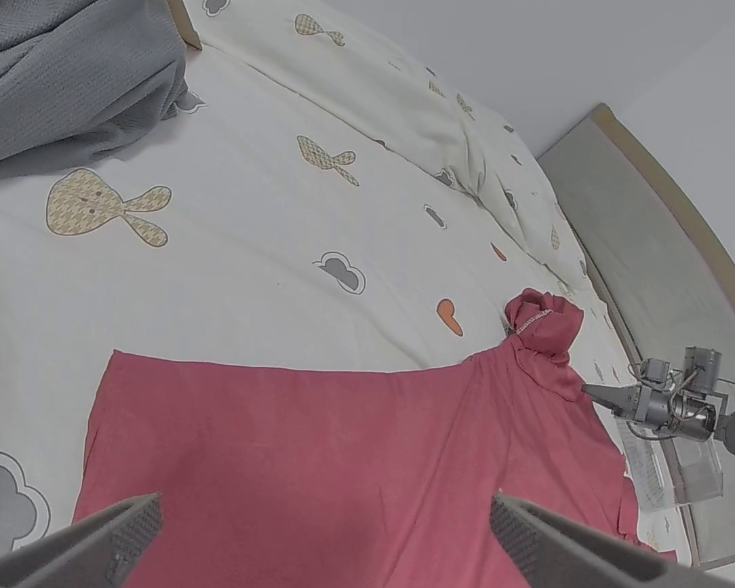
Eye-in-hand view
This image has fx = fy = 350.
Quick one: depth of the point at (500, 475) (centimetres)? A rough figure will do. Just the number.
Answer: 26
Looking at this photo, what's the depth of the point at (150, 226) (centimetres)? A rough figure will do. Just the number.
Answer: 20
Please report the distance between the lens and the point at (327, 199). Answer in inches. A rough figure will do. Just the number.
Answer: 13
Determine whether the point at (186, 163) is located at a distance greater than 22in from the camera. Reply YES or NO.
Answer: NO.
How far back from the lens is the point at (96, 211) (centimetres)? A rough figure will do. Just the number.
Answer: 18
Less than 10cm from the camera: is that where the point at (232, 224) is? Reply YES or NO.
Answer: NO.
